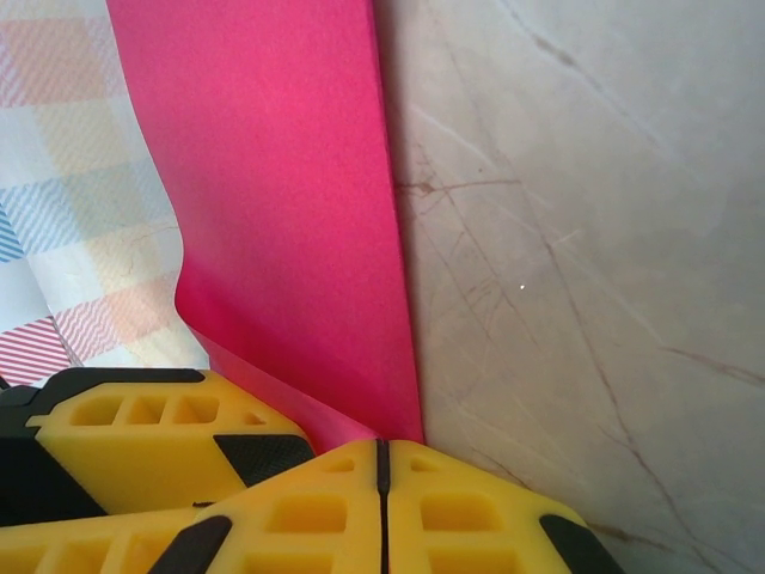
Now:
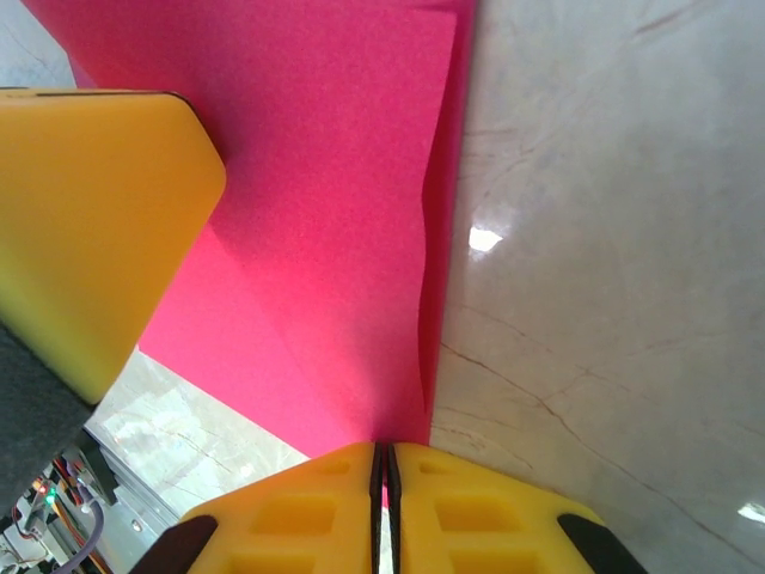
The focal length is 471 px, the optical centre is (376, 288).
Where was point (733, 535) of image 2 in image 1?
out of view
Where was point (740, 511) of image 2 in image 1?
out of view
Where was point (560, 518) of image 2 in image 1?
on the gripper
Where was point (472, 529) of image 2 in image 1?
on the gripper
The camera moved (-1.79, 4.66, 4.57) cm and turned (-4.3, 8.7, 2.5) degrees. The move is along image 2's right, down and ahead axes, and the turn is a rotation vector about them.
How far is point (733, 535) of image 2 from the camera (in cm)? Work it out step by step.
In image 1: out of view, so can't triangulate
Depth by eye ≈ 5.7 cm
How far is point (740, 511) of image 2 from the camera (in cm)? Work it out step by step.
In image 1: out of view, so can't triangulate
Depth by eye ≈ 5.5 cm
